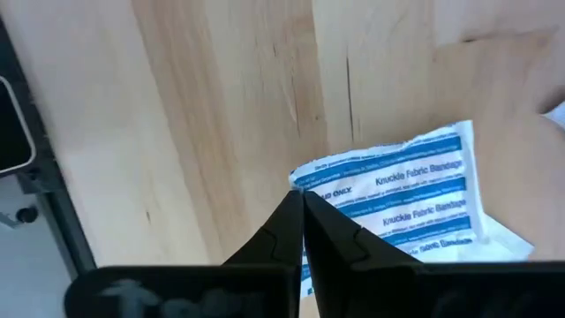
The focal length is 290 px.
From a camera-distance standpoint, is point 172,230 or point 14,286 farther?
point 14,286

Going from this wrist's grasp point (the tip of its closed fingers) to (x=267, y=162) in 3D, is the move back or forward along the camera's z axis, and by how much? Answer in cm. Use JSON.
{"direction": "forward", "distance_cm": 2.7}

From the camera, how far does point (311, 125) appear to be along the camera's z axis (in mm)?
128

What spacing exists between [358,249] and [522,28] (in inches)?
4.34

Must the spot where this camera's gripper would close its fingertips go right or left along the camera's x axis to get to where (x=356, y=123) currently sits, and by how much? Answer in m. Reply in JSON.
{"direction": "right", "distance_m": 0.022}

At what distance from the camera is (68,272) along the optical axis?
169mm

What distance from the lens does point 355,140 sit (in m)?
0.13

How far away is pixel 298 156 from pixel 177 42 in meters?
0.07

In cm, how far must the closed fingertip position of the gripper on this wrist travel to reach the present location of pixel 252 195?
4.1

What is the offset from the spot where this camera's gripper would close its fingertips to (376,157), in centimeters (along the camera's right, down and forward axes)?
(3.0, -1.9, 1.3)

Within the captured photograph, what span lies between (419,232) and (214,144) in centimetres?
10.2

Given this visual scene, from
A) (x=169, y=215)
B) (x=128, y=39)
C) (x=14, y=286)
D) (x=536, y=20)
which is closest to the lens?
(x=536, y=20)

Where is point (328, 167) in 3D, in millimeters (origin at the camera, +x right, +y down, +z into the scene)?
(20, 4, 119)

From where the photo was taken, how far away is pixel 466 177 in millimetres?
123

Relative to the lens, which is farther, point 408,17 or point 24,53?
point 24,53

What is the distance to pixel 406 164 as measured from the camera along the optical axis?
12.3cm

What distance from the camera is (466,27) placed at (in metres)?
0.11

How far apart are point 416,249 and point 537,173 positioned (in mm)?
60

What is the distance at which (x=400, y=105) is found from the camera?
121mm

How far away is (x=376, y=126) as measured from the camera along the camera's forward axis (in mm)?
125

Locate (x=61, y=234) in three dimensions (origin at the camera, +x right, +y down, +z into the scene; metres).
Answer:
(-0.125, 0.043, 0.162)

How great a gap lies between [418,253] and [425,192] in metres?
0.03

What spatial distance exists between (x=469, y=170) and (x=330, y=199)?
0.06 m

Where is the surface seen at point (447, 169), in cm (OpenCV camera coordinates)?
(7.1, 0.5, 12.3)

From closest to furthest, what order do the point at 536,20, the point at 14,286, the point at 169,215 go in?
the point at 536,20
the point at 169,215
the point at 14,286

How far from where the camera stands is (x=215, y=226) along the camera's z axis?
5.87 inches
